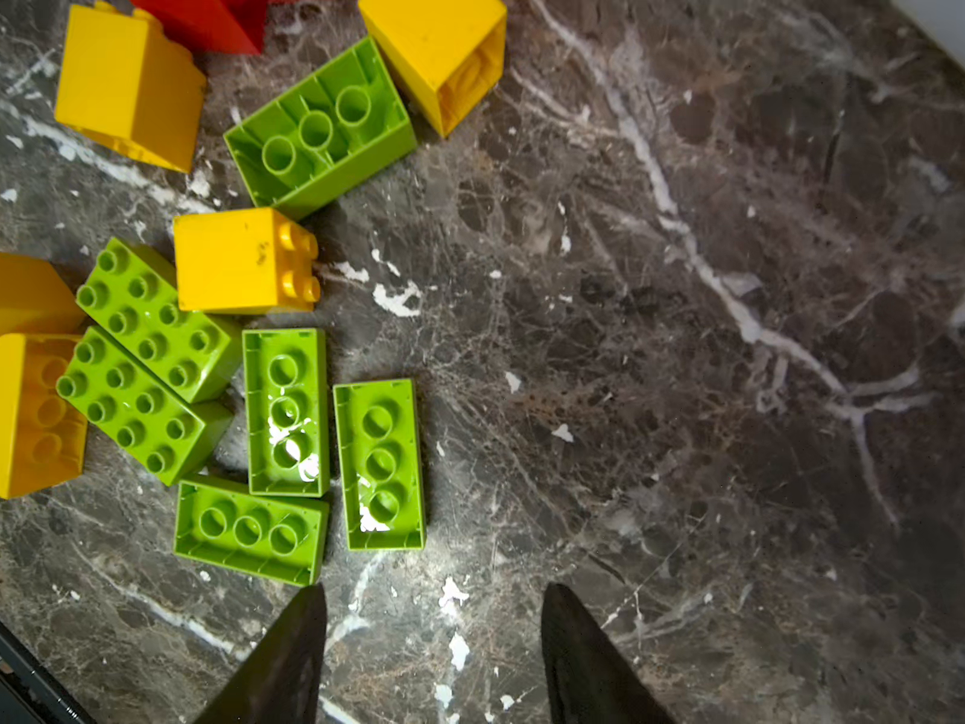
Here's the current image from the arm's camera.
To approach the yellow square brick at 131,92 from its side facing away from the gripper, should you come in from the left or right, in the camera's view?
left
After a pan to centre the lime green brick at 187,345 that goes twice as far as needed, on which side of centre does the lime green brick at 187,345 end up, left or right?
right
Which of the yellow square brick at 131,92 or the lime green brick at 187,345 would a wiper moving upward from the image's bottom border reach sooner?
the lime green brick
